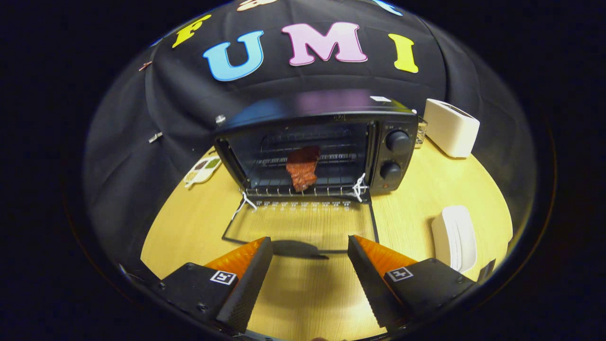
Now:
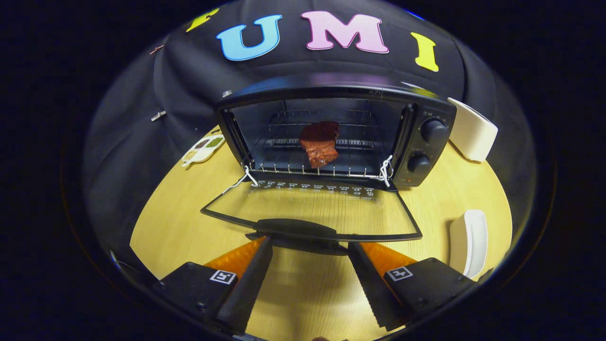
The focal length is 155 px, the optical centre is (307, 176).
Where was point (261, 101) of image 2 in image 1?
[249, 132]
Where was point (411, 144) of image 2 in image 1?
[379, 155]
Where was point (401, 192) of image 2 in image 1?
[381, 197]
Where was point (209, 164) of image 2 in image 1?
[210, 184]
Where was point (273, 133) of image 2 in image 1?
[265, 155]
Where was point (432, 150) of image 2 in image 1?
[401, 158]
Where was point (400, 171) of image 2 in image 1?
[375, 179]
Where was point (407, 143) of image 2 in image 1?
[375, 155]
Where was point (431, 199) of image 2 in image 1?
[410, 199]
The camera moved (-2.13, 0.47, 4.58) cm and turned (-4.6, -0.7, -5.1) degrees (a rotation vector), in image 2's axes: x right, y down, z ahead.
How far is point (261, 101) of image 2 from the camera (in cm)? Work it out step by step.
Match in image 1: (249, 132)
Lens distortion: too large to triangulate
Estimated depth ≈ 16.5 cm
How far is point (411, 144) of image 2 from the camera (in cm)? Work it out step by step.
Match in image 1: (379, 155)
Lens distortion: too large to triangulate
Estimated depth ≈ 17.0 cm
